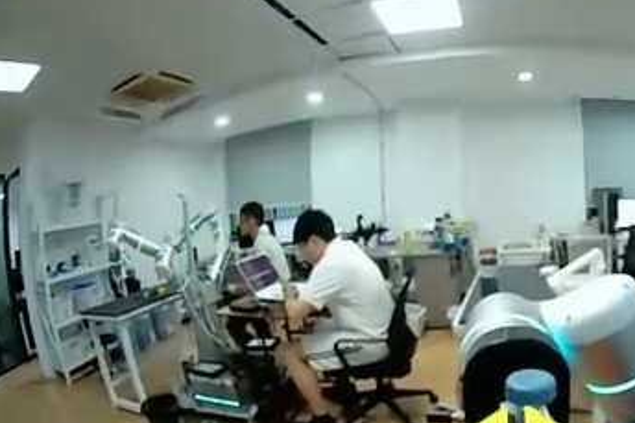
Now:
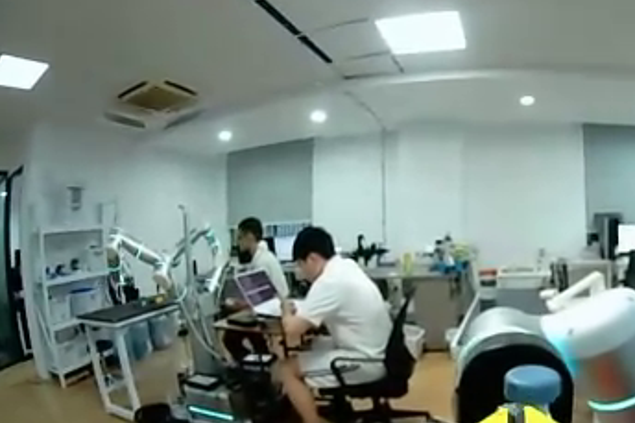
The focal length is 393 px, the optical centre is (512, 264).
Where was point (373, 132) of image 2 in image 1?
[371, 111]
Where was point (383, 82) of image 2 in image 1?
[379, 62]
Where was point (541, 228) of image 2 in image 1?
[540, 203]
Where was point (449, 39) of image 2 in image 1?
[445, 18]
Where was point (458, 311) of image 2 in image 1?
[459, 288]
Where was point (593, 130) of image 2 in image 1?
[591, 105]
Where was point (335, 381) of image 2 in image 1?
[338, 363]
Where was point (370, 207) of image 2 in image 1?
[369, 186]
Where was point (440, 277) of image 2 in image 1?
[440, 255]
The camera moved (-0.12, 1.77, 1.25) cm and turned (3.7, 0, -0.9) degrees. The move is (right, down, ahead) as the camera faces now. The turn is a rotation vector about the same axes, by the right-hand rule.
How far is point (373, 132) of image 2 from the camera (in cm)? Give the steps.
Match in image 1: (371, 111)
Lens distortion: too large to triangulate
Depth by eye ≈ 483.9 cm
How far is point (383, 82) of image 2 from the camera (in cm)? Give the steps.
Match in image 1: (379, 62)
Lens distortion: too large to triangulate
Depth by eye ≈ 314.6 cm
